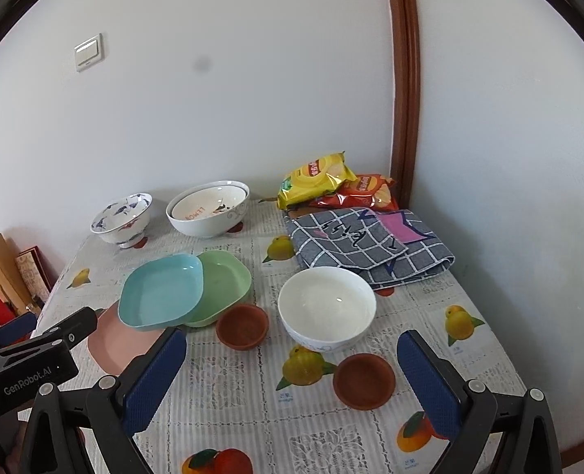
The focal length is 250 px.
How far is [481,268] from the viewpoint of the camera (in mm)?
440

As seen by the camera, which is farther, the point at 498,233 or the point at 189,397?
the point at 498,233

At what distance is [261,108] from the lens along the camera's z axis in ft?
1.843

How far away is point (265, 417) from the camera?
23.1 centimetres

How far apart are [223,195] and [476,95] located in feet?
2.087

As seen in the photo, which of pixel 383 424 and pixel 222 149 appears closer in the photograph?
pixel 383 424

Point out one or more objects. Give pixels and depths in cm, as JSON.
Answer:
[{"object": "plain white bowl", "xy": [327, 307], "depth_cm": 33.6}, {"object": "folded checked cloth", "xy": [368, 242], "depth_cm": 44.0}, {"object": "pink plate", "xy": [115, 344], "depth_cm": 30.3}, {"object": "fruit-print tablecloth", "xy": [287, 450], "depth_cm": 19.7}, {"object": "green plate", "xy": [229, 283], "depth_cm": 41.3}, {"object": "blue plate", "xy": [162, 293], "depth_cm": 35.3}]

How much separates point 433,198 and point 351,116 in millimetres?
305

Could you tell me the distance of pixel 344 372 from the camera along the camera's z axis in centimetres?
25.1

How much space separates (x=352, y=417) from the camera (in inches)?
8.83

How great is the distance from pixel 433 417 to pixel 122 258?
2.035 feet

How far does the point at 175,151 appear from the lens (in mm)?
571

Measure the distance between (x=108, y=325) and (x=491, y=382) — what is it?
1.956 feet

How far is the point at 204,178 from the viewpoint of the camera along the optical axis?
627 mm

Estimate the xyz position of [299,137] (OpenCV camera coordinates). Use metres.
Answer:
(0.019, -0.258, 0.619)

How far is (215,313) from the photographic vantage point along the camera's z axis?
325 mm

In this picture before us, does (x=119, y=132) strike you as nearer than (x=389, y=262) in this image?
No

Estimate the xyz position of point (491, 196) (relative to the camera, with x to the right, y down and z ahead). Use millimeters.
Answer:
(403, -94, 389)
